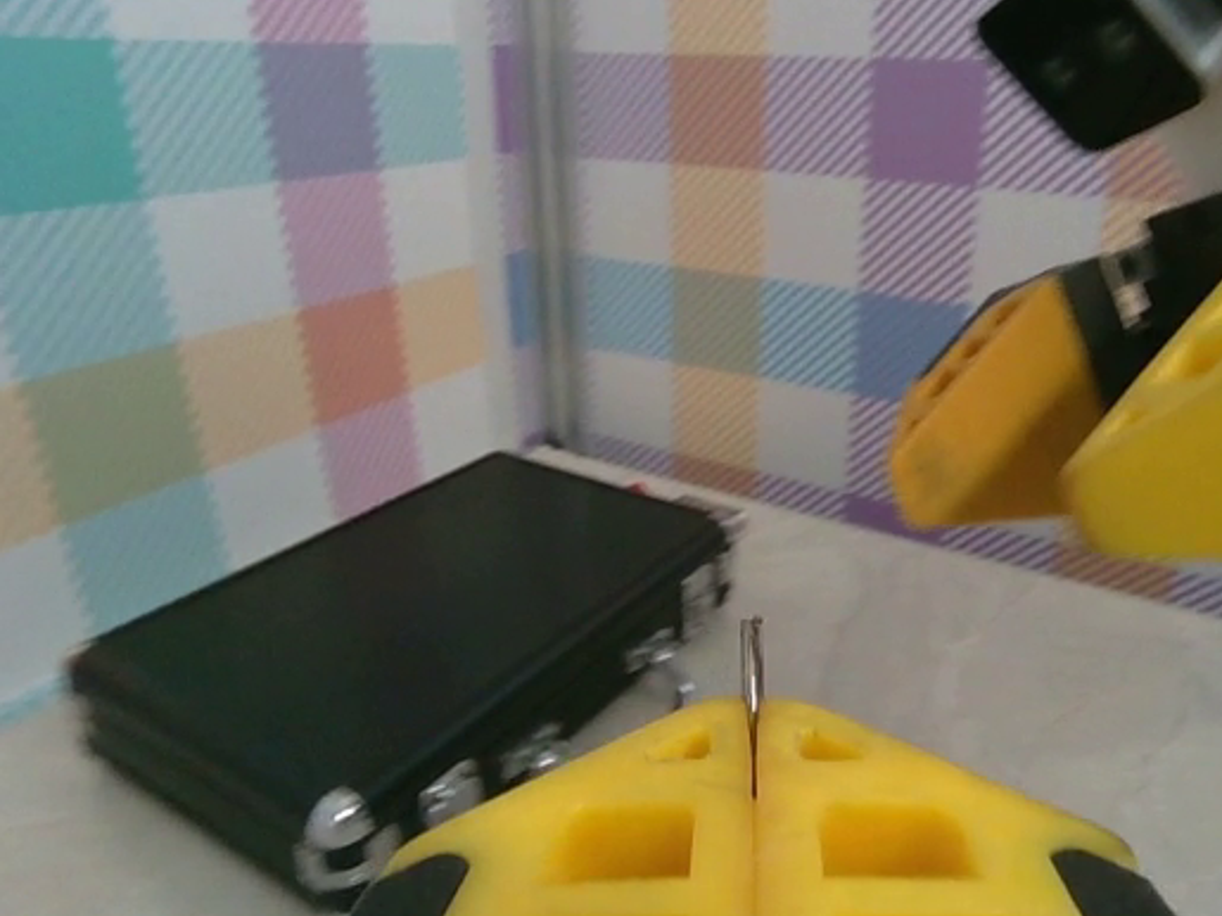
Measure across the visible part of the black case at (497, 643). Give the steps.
Real size ≈ 30.9 cm
Opposite edges: (165, 798), (729, 536)
Size in the image = sqrt((729 - 165)^2 + (798 - 536)^2) = 622 px
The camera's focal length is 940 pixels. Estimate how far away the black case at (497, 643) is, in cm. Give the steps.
Depth = focal length * real size / size in the image = 940 * 30.9 / 622 = 46.7 cm
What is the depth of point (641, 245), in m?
0.83
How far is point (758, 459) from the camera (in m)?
0.84
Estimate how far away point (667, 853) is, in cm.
7.3
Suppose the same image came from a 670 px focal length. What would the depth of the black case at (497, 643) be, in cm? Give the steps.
Depth = focal length * real size / size in the image = 670 * 30.9 / 622 = 33.3 cm
